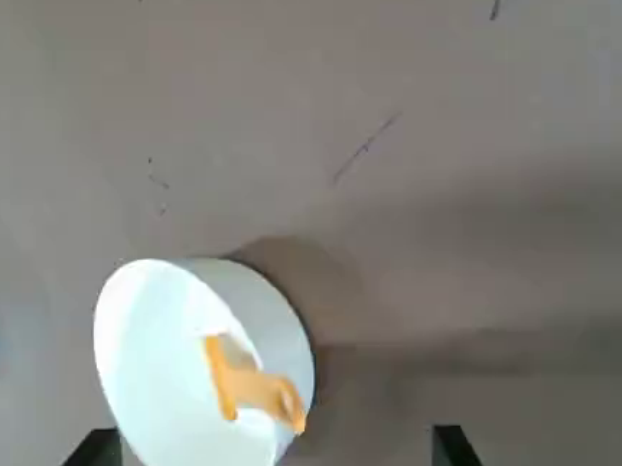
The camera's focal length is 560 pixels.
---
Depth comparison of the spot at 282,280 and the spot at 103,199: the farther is the spot at 103,199.
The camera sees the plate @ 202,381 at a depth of 300 mm.
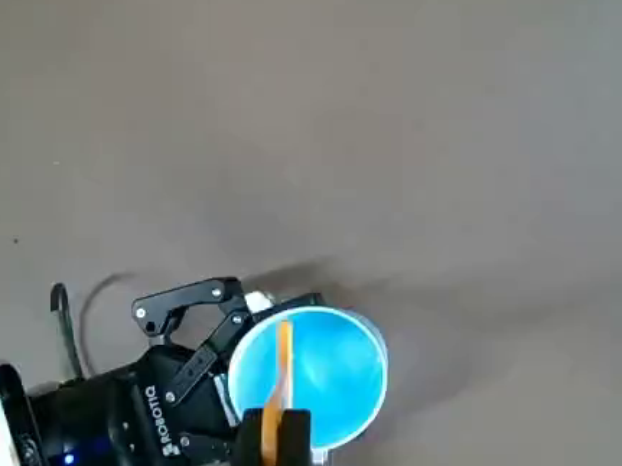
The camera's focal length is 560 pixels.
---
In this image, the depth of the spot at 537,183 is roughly 324 mm.
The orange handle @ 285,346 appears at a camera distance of 172 mm.
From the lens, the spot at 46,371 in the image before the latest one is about 421 mm away.
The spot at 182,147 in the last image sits 397 mm from the camera.
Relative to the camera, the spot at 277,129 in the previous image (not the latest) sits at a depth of 248 mm.
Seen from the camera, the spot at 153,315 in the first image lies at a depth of 290 mm.
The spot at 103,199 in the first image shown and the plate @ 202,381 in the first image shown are 124 mm apart.
